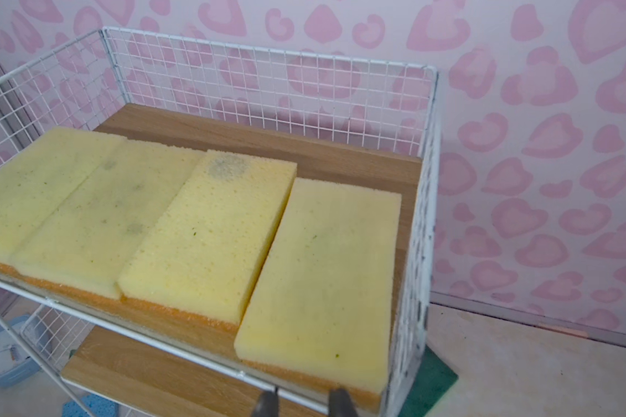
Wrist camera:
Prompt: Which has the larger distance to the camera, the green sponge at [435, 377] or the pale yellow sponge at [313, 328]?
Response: The green sponge

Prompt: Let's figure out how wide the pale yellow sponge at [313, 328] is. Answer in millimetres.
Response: About 69 mm

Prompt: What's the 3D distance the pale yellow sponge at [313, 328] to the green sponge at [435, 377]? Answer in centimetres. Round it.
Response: About 48 cm

